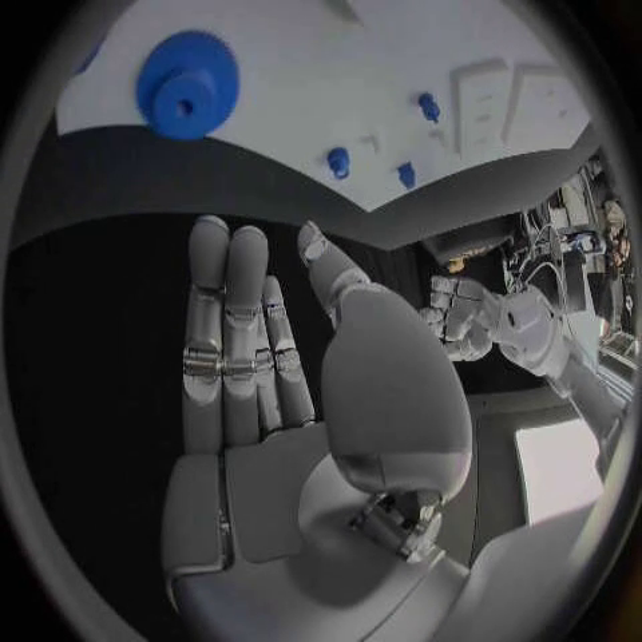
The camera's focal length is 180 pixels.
<question>Which of point 388,260 and point 417,268 is at the front, depth-wise?</question>
<answer>point 388,260</answer>
<question>Please report the distance between the lens and point 454,162.</question>
<answer>roughly 16.1 cm</answer>
<question>Quick one: point 412,294 or point 387,137, which is farther out from the camera?</question>
<answer>point 412,294</answer>
<question>Estimate the camera's range to point 343,158.</question>
<answer>roughly 14.6 cm</answer>
<question>Let me know the depth of point 355,177.</question>
<answer>roughly 19.5 cm</answer>
<question>How far is point 355,177 away from point 343,158?</question>
<answer>roughly 5.7 cm</answer>
